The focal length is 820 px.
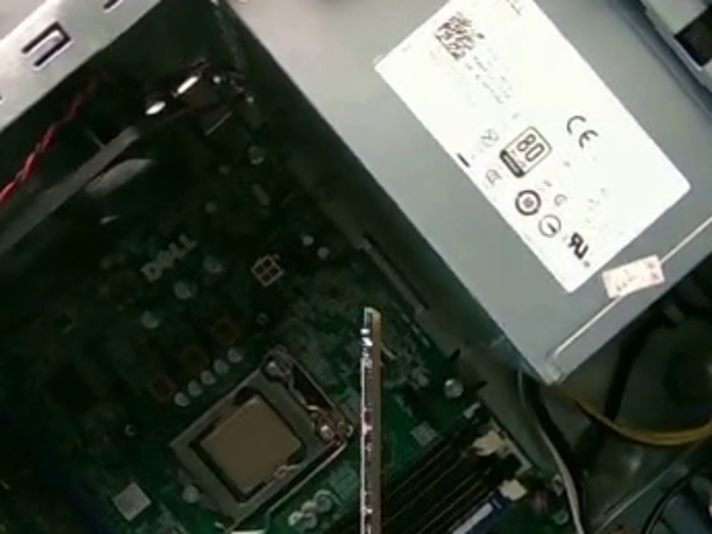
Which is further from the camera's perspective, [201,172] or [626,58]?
[201,172]

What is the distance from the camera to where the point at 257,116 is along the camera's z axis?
1.160 ft

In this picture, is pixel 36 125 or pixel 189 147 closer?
pixel 36 125

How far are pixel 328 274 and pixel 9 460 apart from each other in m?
0.151

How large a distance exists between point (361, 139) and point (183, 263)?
0.160 m

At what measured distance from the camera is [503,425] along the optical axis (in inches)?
14.16

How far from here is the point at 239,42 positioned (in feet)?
0.800

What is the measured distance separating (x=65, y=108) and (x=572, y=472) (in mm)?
259

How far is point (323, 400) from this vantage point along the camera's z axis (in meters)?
0.351

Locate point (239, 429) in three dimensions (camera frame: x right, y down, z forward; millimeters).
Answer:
(-50, 69, 346)

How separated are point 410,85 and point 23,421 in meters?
0.236

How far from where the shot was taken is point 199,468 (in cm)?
34.5

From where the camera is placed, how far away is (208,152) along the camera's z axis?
338mm

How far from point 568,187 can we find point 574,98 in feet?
0.076

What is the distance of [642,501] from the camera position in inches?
14.34

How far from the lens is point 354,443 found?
352 mm

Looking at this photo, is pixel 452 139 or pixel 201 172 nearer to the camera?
pixel 452 139

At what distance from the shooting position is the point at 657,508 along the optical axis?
35.1 cm

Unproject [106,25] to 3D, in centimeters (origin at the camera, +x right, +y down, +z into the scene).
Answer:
(-6.0, -5.8, 19.7)

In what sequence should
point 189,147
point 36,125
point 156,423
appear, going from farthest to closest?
point 156,423 → point 189,147 → point 36,125

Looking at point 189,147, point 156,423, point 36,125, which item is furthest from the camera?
point 156,423

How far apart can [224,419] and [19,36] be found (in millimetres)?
196

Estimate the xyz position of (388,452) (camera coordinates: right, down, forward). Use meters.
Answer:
(0.014, 0.080, 0.353)
